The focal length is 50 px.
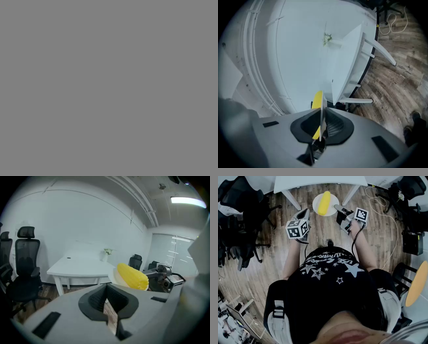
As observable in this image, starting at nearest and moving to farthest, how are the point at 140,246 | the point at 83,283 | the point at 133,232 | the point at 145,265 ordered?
the point at 83,283
the point at 133,232
the point at 140,246
the point at 145,265

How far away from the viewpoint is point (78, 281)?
3.541 feet

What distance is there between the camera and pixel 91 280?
124.5 cm

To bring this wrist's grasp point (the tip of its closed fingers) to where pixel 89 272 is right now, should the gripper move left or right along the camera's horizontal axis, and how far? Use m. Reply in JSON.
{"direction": "left", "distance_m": 0.181}

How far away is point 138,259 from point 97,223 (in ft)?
6.077

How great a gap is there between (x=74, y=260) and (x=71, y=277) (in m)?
0.417

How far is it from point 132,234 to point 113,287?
1.896m

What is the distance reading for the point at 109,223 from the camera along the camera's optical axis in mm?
1011

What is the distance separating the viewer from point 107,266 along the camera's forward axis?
0.880 meters

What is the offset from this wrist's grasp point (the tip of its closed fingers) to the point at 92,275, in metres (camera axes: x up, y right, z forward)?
(-0.114, -0.140, 0.385)

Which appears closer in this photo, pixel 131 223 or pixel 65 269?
pixel 65 269

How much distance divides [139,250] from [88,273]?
2.318 meters

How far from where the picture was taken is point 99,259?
1.167 m

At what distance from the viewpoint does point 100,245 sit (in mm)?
1079

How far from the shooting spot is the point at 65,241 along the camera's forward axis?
737 millimetres

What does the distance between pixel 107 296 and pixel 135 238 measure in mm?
2041

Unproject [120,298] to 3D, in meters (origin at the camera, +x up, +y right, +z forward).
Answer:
(-0.060, 0.023, 0.065)

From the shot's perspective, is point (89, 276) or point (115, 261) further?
point (115, 261)

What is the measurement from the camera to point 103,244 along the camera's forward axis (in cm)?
110.7

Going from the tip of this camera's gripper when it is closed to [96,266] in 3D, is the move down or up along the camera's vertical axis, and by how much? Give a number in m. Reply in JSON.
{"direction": "down", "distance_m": 0.040}

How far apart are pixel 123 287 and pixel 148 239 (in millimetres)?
3349

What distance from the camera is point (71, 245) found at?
0.807 metres

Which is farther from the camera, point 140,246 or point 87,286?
point 140,246

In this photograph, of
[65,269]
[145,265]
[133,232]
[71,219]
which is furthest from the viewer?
[145,265]

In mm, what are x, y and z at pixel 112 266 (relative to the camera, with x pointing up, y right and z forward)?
(-130, 123, 896)

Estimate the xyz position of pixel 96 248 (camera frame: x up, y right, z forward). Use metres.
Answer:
(0.240, -0.212, 1.060)

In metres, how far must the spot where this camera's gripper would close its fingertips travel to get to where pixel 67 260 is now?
0.786
